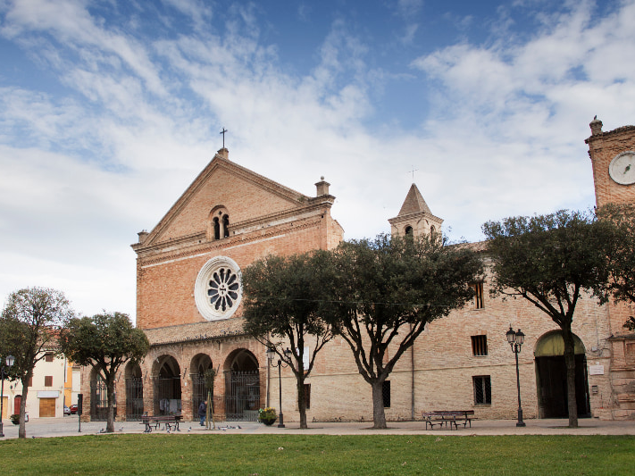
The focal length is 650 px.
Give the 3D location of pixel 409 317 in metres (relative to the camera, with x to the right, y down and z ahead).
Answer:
(3.46, 2.99, 24.48)

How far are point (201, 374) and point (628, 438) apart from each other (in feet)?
91.1

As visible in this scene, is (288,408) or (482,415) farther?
(288,408)

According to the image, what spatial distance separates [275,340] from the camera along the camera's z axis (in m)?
36.2

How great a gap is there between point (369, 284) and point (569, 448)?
430 inches

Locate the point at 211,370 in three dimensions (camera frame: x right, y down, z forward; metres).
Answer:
(-5.89, 7.33, 36.14)

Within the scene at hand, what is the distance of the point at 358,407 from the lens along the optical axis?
32121mm

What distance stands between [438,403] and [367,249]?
30.7 feet

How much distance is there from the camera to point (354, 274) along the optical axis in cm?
2479

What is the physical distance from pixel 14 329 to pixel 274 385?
571 inches

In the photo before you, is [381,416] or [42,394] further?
[42,394]

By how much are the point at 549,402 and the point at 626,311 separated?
5.40 m

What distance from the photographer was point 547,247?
66.7ft

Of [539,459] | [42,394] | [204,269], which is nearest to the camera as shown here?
[539,459]

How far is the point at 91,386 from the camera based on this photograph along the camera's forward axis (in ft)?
142

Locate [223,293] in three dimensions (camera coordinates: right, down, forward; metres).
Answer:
(-5.96, 3.52, 41.42)

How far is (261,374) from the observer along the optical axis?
117 ft

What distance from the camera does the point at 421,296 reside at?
23.3 meters

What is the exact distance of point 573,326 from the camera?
1042 inches

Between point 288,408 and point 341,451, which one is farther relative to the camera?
point 288,408

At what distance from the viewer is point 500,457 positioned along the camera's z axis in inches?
526

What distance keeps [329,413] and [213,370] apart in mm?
7333

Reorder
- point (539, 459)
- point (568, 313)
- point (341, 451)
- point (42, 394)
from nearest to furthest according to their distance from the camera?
point (539, 459) < point (341, 451) < point (568, 313) < point (42, 394)
